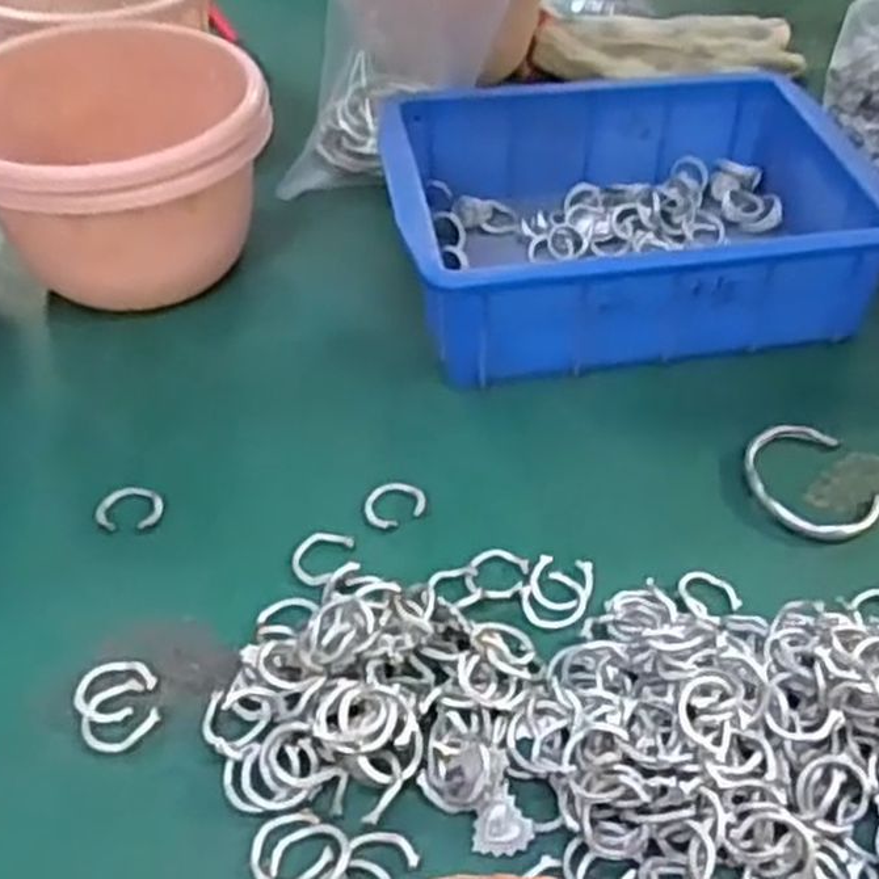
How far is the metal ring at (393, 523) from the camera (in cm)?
43.7
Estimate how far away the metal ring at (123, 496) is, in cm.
42.8
